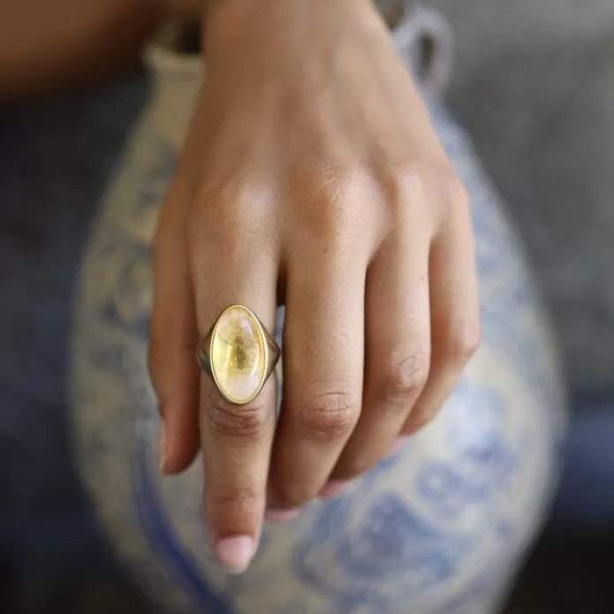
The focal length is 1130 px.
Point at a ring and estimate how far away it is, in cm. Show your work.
Pixel: (238, 354)
Opposite edges: (234, 305), (241, 405)
Size in pixels = sqrt((241 - 234)**2 + (405 - 305)**2) = 100 px
Actual size ~ 2.5 cm
Distance from the camera = focal length * actual size / size in pixels = 1130 * 2.5 / 100 = 28.2 cm
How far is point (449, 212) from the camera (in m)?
0.310
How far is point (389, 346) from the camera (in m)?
0.299
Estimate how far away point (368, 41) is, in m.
0.332
